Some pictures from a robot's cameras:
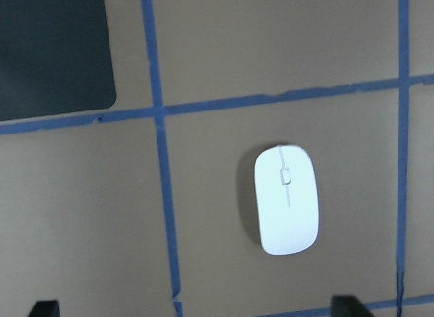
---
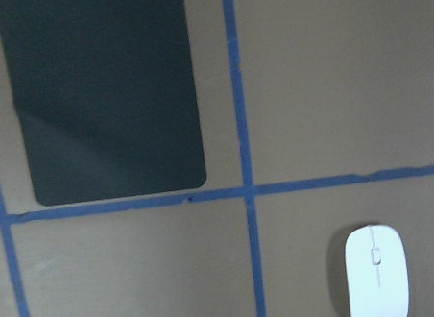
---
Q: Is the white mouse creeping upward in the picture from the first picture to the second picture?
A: No
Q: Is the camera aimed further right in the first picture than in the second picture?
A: Yes
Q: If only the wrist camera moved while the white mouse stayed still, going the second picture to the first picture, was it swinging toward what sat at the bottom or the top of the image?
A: The bottom
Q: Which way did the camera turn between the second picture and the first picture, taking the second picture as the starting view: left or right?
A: Right
